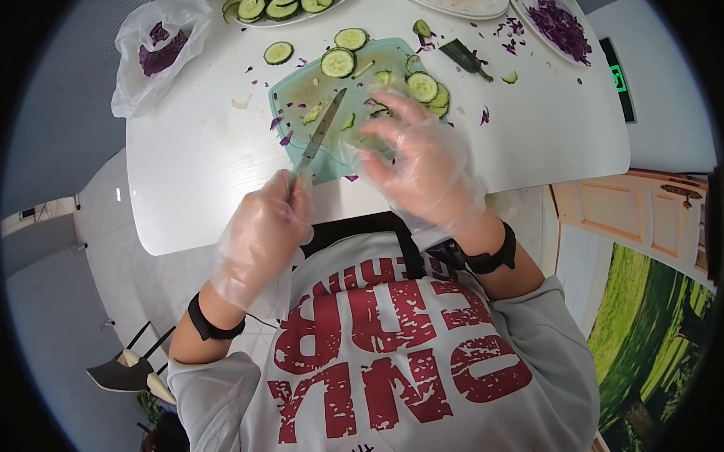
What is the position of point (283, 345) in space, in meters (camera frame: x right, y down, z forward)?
(-0.084, 0.128, 0.220)

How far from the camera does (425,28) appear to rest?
8.15 inches

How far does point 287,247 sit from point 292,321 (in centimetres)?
10.0

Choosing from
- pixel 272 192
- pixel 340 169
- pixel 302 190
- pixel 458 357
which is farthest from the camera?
pixel 340 169

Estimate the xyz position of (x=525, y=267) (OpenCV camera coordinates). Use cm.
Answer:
(19.7, 5.1, 23.2)

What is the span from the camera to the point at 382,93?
21.8 cm

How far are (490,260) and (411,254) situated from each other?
4.59 inches

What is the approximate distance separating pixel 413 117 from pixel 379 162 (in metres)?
0.054

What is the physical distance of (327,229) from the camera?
39.7cm

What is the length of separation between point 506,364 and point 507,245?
12.5 centimetres

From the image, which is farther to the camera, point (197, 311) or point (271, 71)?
point (271, 71)

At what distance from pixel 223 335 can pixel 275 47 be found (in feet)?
1.184

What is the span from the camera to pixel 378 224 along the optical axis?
365 mm

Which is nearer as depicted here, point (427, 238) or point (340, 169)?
point (427, 238)

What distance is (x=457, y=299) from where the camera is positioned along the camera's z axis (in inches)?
8.42

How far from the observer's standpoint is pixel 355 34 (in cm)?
21.8

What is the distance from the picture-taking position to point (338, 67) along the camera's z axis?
0.748 feet

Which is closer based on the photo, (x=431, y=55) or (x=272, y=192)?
(x=272, y=192)

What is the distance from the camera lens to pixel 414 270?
0.984 ft

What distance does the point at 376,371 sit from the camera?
0.562 ft

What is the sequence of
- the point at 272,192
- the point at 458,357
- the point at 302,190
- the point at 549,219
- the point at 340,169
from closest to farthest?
1. the point at 458,357
2. the point at 272,192
3. the point at 302,190
4. the point at 340,169
5. the point at 549,219

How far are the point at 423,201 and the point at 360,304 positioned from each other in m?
0.136

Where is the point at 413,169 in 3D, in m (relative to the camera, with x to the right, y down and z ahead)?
(0.044, -0.049, 0.195)
